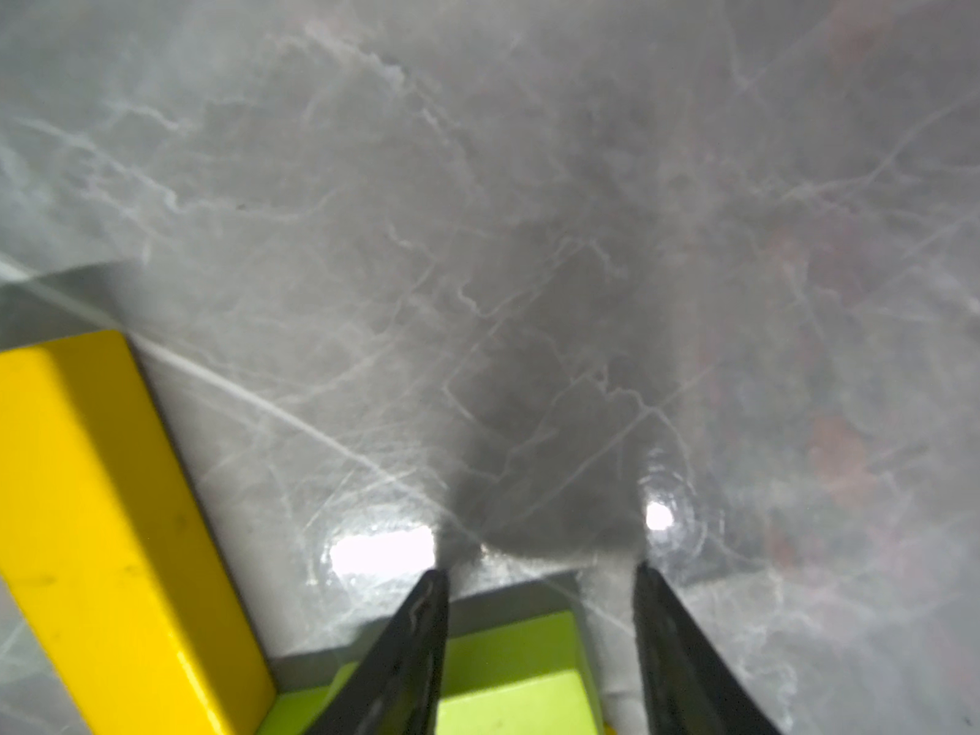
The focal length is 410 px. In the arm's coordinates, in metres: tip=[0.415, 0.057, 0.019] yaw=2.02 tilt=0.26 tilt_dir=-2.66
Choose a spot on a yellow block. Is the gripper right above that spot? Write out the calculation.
Yellow block: at (46, 442)
Going straight down, the gripper lands at: (526, 582)
Error right in the picture ≈ -0.086 m
Error up in the picture ≈ 0.039 m
Picture right, in the arm's axes = (cos(yaw), sin(yaw)) = (cos(2.02), sin(2.02)) = (-0.434, 0.901)
Picture up, in the arm's axes = (-sin(yaw), cos(yaw)) = (-0.901, -0.434)
Move = error right × picture right + error up × picture up = -0.086 × (-0.434, 0.901) + 0.039 × (-0.901, -0.434) = (0.002, -0.094) m
Goal = tip + move = (0.415, 0.057) + (0.002, -0.094) = (0.417, -0.037) m
Distance to move = √(0.002² + (-0.094)²) = 0.094 m
Lined up (within 0.02 m)? 0.094 ≥ 0.02, so no
